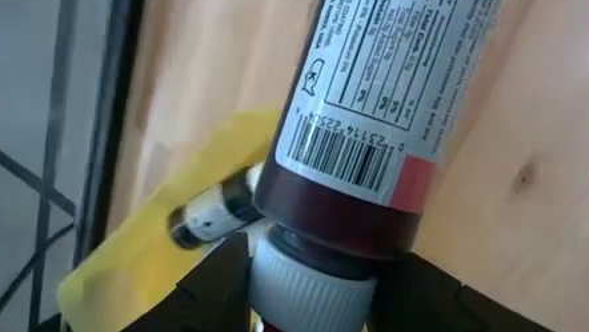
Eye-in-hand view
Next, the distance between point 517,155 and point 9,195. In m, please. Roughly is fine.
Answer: Approximately 2.2 metres
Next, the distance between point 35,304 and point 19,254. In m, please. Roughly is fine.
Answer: Approximately 0.3 metres
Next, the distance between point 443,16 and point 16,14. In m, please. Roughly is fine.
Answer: Approximately 2.0 metres
